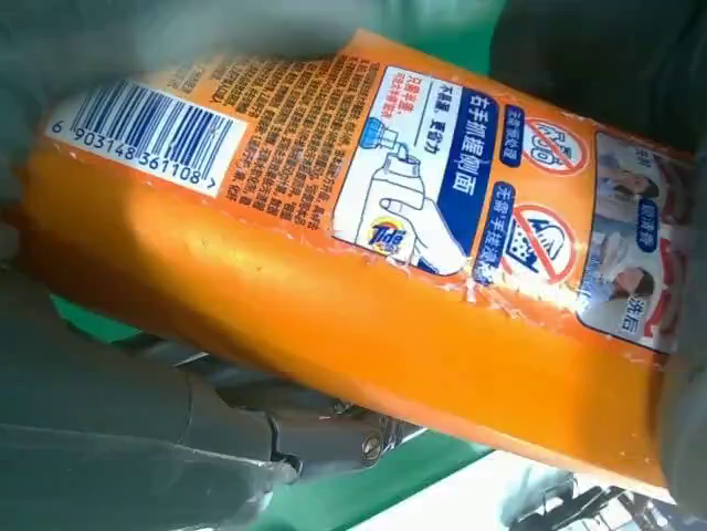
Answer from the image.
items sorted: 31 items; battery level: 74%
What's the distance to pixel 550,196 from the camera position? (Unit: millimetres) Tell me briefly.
Seen from the camera, pixel 550,196 lies at a depth of 91 mm.
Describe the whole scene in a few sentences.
An orange Tide bottle with a Chinese-language label and a barcode lies across the view, close to the camera. Dark grey robotic gripper parts are around it, with a screw visible on one of them. Behind it are a green surface and a bright white area at the bottom right.
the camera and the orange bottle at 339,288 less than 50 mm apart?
Nope.
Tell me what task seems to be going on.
A robot gripper seems to be grasping or handling a bottle of detergent.
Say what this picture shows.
It shows a close-up of an orange Tide bottle with a printed label, next to dark grey gripper parts over a green surface.
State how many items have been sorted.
31 items
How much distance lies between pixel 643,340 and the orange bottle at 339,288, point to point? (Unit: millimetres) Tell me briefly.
From pixel 643,340 to the orange bottle at 339,288 it is 54 mm.
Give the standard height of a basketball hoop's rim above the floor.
10 feet (about 3.05 metres)
